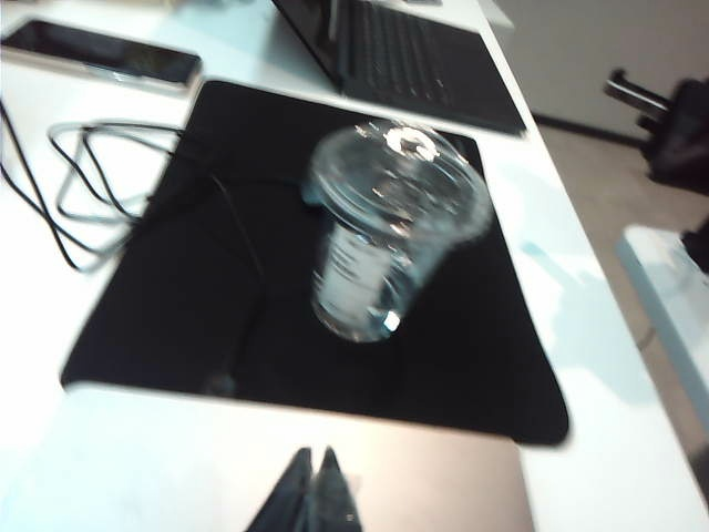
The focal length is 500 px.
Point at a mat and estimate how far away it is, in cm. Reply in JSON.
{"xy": [167, 278], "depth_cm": 30.4}
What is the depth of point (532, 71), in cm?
216.1
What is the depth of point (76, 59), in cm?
44.2
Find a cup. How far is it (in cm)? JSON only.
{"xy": [389, 232], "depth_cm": 23.1}
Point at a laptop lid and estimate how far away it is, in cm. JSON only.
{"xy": [432, 482], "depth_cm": 24.5}
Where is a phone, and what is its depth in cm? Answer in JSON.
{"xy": [100, 49], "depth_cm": 46.3}
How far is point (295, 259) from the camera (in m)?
0.344
